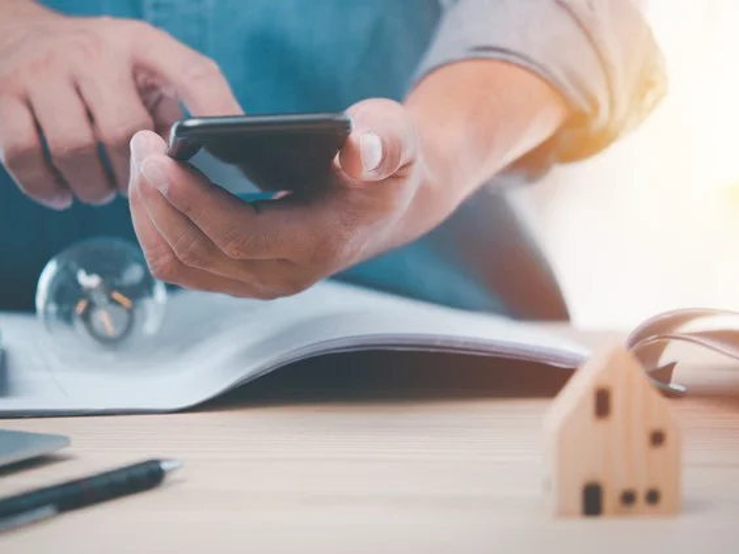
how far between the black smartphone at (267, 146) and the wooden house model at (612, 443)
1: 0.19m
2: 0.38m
1
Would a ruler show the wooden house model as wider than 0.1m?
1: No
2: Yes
1
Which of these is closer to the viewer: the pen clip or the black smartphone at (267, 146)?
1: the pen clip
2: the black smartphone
1
